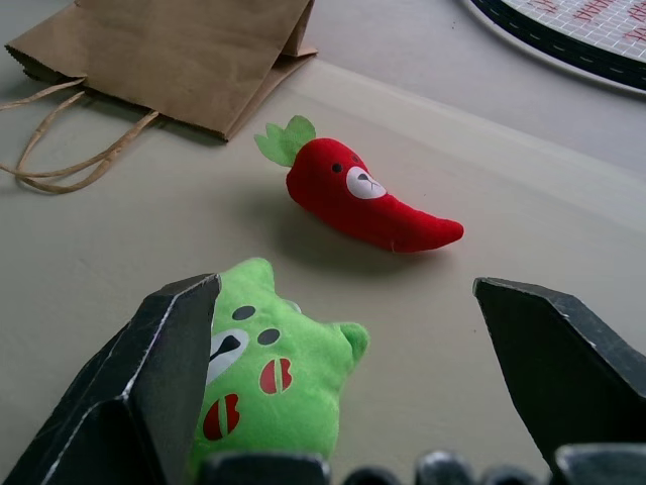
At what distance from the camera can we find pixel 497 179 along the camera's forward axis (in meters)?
0.260

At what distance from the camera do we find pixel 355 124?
285 millimetres

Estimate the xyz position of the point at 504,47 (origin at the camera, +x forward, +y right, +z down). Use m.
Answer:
(0.358, 0.169, -0.177)

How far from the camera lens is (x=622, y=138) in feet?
0.950

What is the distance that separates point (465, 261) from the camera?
218mm

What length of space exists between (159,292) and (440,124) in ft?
0.859

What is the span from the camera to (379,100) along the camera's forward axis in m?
0.306

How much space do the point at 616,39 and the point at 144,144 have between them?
40.3 centimetres

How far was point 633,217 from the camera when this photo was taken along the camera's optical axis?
0.244 m

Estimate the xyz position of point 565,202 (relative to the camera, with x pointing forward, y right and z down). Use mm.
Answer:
(250, 157, -25)

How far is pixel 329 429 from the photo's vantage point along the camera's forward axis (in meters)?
0.145

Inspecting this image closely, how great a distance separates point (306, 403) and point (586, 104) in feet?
1.060

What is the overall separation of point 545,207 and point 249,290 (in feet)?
0.629

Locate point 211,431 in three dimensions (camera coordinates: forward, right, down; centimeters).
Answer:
(13.3, -3.6, 6.4)

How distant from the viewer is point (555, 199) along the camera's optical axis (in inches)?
9.89

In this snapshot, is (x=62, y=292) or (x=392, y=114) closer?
(x=62, y=292)

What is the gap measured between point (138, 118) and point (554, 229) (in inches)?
11.22

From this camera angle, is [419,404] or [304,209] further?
[304,209]

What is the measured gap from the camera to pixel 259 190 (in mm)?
243

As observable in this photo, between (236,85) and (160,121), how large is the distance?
2.40 inches

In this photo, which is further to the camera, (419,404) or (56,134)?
(56,134)
